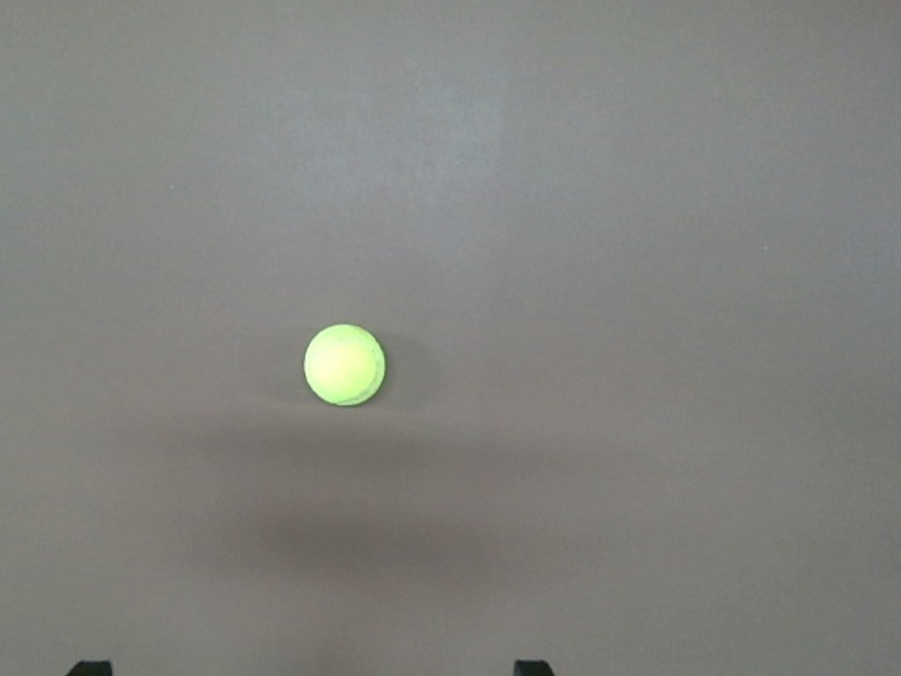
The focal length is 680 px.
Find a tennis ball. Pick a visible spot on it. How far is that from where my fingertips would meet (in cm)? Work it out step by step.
Where the fingertips would meet: at (315, 672), depth: about 16.4 cm
Tennis ball: at (343, 364), depth: about 53.2 cm
Ahead = object depth - fingertip depth = 53.2 - 16.4 = 36.8 cm
Right of the fingertips: about -0.1 cm
Down from the fingertips: about -10.3 cm
Straight-line distance = sqrt(ahead^2 + right^2 + down^2) = sqrt(36.8^2 + (-0.1)^2 + (-10.3)^2) = 38.2 cm
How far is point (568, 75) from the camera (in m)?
0.53
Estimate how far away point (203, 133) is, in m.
0.55
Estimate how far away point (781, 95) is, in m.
0.52
